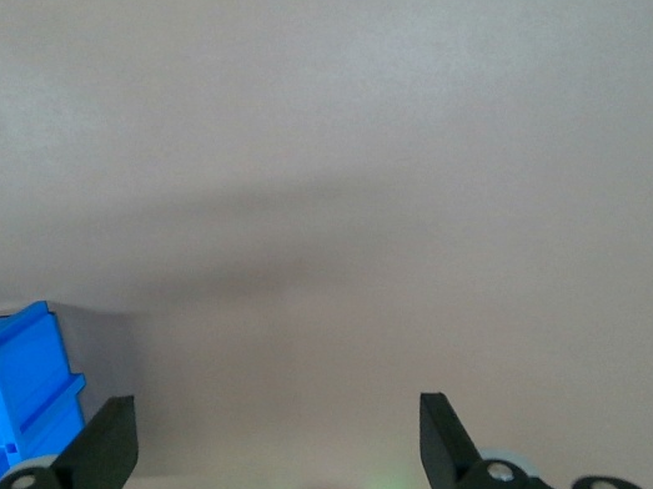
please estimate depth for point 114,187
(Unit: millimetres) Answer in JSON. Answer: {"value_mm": 614}
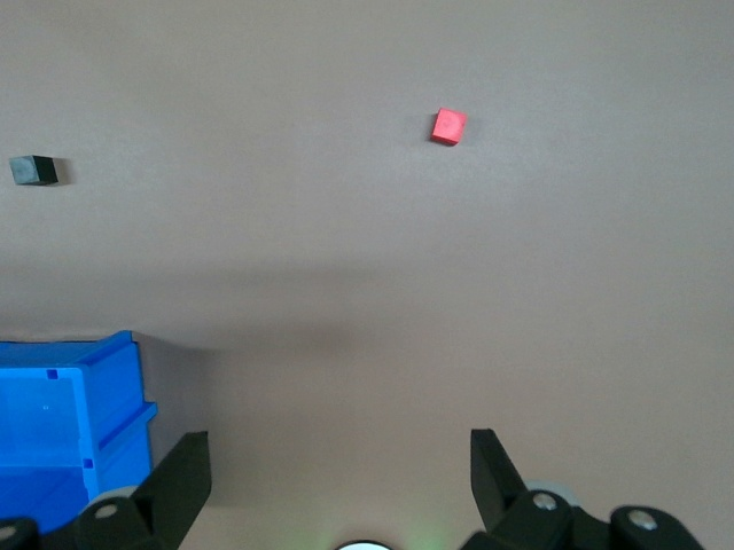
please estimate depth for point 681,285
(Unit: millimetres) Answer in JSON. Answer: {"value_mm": 610}
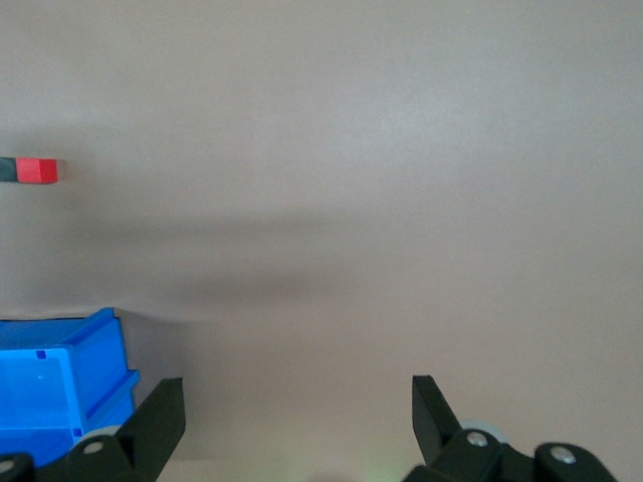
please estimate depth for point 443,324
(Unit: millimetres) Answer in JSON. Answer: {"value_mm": 620}
